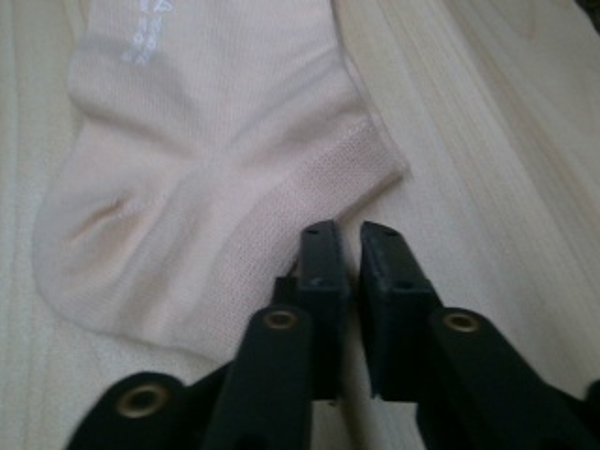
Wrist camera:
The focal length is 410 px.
Question: Is the camera closer to pixel <554, 113> than to pixel <51, 426>? True or false?
Answer: false

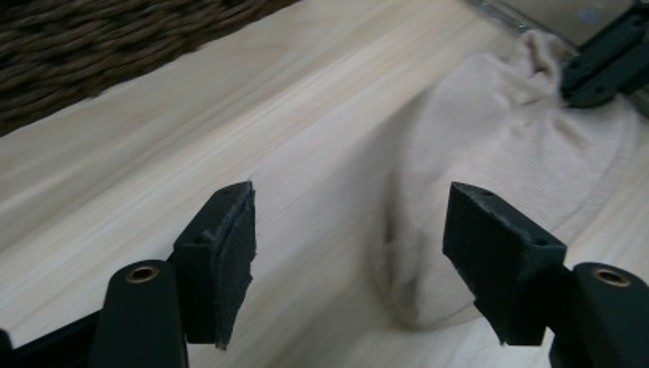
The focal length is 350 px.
Question: Is the camera closer to pixel <440, 327> than to pixel <402, 193>? True or false?
Answer: true

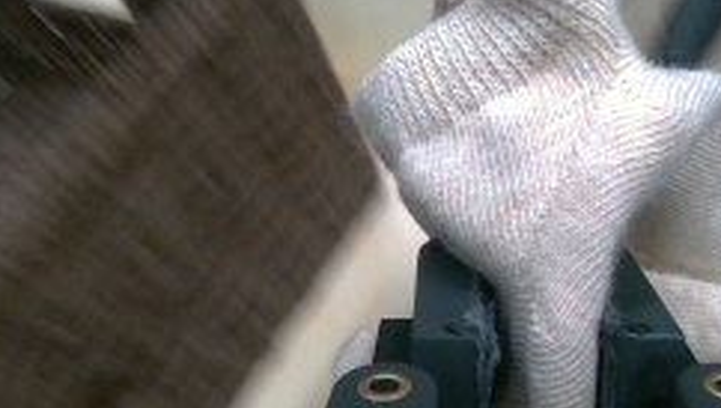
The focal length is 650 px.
Question: Is the camera closer to pixel <534, 245> than to pixel <58, 296>? True or false?
Answer: true

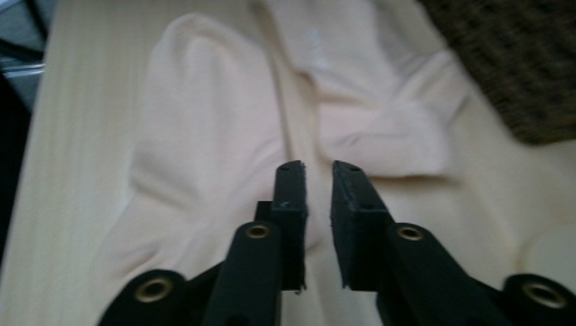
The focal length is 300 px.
Question: Is the camera closer to pixel <463, 287> than to pixel <500, 68>? True or false?
Answer: true

